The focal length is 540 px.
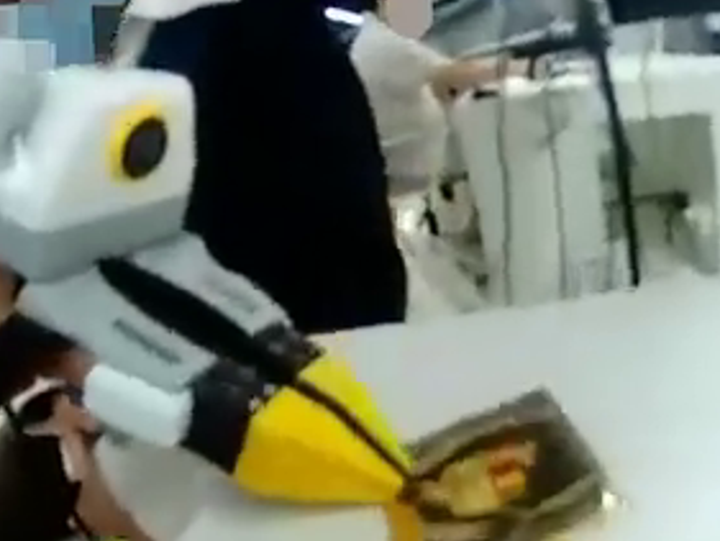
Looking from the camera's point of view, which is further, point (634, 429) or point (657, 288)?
point (657, 288)

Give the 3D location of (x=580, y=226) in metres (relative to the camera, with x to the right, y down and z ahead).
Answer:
(0.681, -0.145, 1.568)

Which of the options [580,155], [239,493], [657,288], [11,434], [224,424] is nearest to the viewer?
[224,424]

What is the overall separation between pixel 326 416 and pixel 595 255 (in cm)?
162.0

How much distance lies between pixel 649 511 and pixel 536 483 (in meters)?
0.037

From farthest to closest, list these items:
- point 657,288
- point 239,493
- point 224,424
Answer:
1. point 657,288
2. point 239,493
3. point 224,424

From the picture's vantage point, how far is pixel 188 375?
14.7cm

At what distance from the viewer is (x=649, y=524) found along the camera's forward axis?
11.9 cm

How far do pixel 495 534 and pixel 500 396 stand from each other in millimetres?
70

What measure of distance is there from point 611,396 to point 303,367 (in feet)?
0.362

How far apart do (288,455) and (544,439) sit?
0.084m

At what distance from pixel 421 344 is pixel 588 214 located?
1474 millimetres

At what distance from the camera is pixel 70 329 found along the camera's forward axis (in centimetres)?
14.4

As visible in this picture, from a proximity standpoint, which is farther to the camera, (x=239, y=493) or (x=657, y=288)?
(x=657, y=288)

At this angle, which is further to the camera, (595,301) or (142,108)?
(595,301)

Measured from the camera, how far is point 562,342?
0.722 ft

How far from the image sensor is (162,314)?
185 millimetres

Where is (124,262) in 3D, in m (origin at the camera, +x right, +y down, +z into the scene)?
(-0.085, -0.004, 0.181)

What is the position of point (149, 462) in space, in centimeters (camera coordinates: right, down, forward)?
(-12.1, 10.9, 27.9)

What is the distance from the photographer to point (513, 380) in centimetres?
20.5

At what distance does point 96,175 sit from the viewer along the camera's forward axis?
0.499 feet

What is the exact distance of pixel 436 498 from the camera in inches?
6.08

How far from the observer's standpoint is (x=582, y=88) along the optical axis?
1.401m
